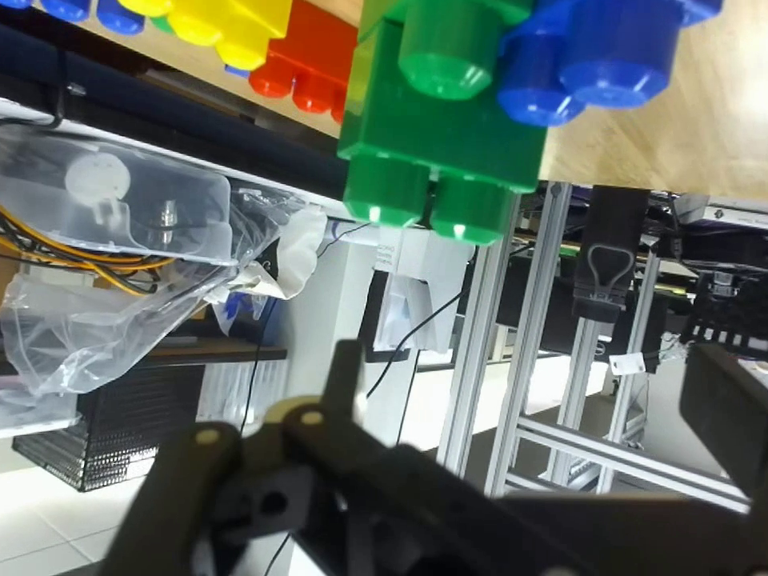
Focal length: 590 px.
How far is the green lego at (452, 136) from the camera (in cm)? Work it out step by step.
Actual size ≈ 6.6 cm
Edges: (346, 114), (542, 155)
Size in the image = sqrt((542 - 346)^2 + (155 - 114)^2) = 200 px
Depth = focal length * actual size / size in the image = 590 * 6.6 / 200 = 19.5 cm
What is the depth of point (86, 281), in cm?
89.1
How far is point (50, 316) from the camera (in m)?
0.885
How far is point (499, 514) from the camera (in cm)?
8.2
